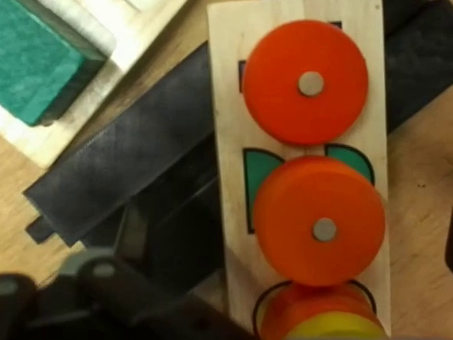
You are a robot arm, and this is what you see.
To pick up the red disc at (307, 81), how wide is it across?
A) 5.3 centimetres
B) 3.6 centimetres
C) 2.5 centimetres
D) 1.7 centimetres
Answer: B
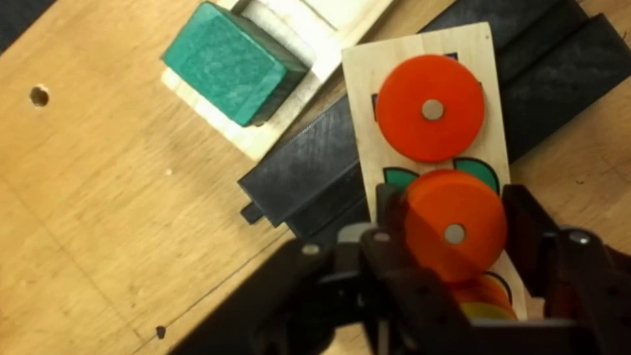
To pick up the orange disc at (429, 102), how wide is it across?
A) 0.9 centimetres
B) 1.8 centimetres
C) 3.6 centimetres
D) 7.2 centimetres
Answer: C
